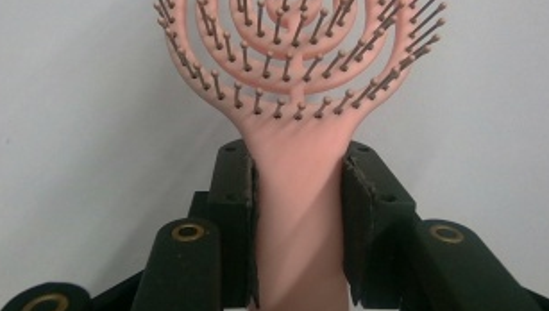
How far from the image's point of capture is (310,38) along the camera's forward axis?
0.083 meters

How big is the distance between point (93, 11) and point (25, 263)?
123 mm

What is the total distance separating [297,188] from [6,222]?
129 millimetres

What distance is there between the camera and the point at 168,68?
7.08 inches

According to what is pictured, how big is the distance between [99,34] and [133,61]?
0.024m

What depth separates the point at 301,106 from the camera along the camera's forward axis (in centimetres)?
8.5

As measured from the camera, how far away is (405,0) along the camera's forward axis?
0.088 m

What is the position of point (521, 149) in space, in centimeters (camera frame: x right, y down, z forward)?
(10.9, -0.3, 17.4)

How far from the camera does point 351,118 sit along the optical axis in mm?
89

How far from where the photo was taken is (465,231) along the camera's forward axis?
0.074 m

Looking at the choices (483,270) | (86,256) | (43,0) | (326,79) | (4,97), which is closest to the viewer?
(483,270)

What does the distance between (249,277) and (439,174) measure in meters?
0.117

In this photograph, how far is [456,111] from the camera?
0.589 feet

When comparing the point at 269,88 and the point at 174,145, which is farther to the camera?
the point at 174,145

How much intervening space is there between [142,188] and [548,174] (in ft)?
0.567

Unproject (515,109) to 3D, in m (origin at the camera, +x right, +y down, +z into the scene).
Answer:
(0.111, -0.021, 0.181)

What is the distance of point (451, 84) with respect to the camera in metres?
0.184

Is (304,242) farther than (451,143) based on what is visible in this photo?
No

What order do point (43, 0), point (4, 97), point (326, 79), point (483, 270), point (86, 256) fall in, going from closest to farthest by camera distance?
point (483, 270)
point (326, 79)
point (86, 256)
point (4, 97)
point (43, 0)

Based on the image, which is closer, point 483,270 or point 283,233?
point 483,270

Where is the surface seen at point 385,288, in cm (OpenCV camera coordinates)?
(2.2, 2.7, 8.0)

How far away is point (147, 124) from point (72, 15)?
7.5 centimetres

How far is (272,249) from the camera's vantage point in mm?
88
